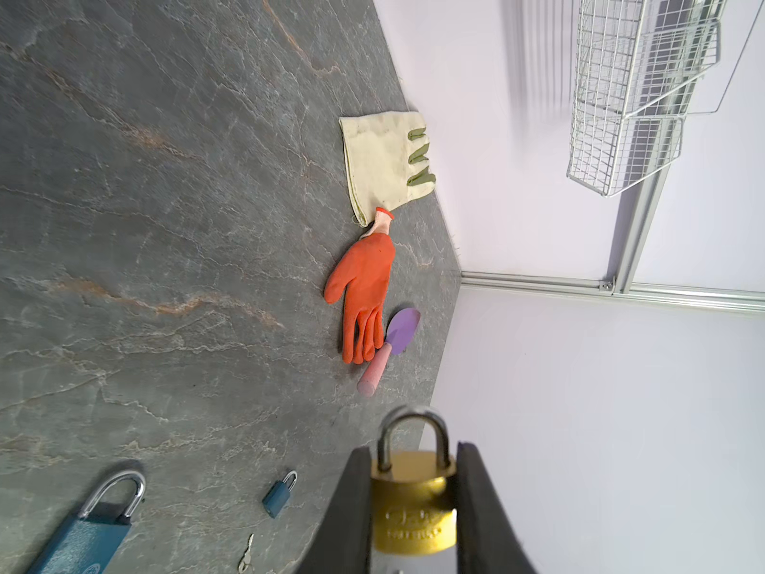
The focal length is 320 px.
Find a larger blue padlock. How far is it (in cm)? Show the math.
Location: (85, 531)
Endpoints: (71, 513), (119, 547)
Size in pixels = √((119 − 71)² + (547 − 513)²) = 59 px
Actual size ≈ 3.6 cm
Distance = focal length × actual size / size in pixels = 320 × 3.6 / 59 = 19.5 cm
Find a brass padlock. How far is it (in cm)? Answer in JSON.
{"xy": [412, 501], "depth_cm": 7.2}
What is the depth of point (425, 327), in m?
0.700
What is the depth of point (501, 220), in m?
0.751
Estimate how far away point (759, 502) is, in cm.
55.6
